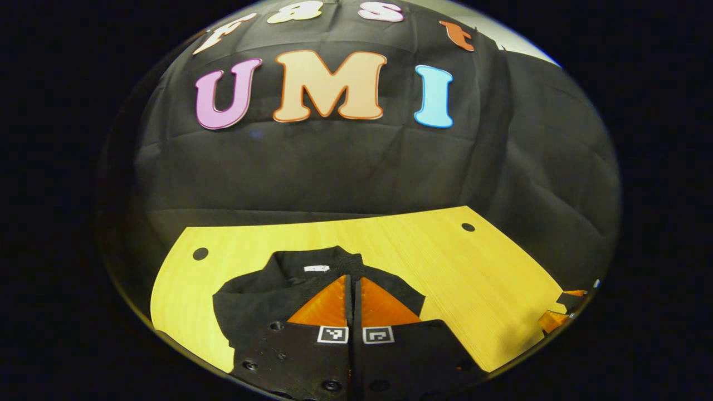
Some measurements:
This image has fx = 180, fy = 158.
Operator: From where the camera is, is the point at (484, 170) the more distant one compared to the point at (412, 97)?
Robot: Yes.
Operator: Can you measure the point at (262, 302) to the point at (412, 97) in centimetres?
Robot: Best guess: 69.0 centimeters.
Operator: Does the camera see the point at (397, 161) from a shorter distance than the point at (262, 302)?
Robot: No.
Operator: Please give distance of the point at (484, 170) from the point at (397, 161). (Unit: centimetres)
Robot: I'd say 43.0 centimeters.
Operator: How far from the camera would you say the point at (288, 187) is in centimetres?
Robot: Close to 55.3 centimeters.
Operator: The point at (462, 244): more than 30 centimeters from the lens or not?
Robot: Yes.
